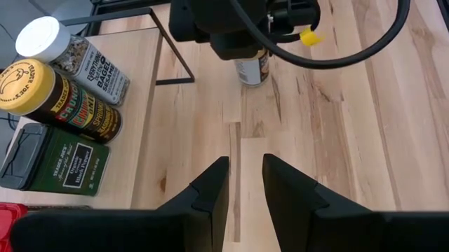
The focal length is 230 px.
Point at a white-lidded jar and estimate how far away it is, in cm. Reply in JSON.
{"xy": [47, 44], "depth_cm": 19.6}
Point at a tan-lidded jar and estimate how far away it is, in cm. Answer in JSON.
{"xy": [41, 95], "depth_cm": 18.4}
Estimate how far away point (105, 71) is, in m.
0.255
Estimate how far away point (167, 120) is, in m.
0.440
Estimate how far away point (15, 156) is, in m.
0.193
